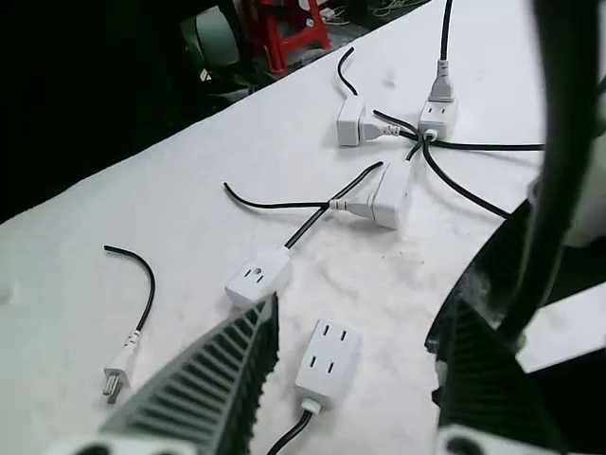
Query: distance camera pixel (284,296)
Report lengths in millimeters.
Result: About 297 millimeters
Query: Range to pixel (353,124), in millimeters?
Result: About 368 millimeters
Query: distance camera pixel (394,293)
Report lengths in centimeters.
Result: About 28.2 centimeters
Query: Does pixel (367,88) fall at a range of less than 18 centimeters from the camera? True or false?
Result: False
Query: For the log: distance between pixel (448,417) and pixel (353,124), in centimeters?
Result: About 31.0 centimeters
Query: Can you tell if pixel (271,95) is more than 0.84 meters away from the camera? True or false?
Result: False
